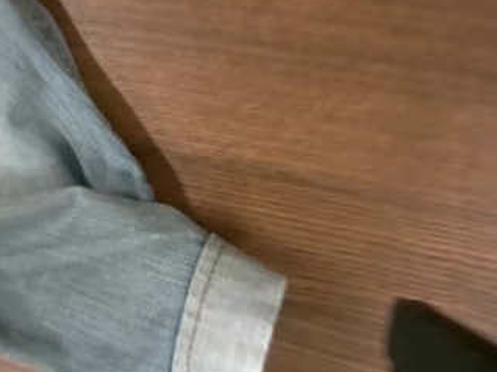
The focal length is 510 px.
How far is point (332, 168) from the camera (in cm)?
23.0
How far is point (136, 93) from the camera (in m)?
0.251
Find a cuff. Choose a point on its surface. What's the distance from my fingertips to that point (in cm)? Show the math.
Where the fingertips would meet: pixel (178, 321), depth ~ 9.5 cm
Cuff: pixel (235, 291), depth ~ 20.9 cm
Ahead = object depth - fingertip depth = 20.9 - 9.5 = 11.4 cm
Right of the fingertips ~ 2.3 cm
Down from the fingertips ~ 2.9 cm
Total distance = sqrt(ahead**2 + right**2 + down**2) = sqrt(11.4**2 + 2.3**2 + 2.9**2) = 12.0 cm
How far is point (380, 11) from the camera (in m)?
0.228
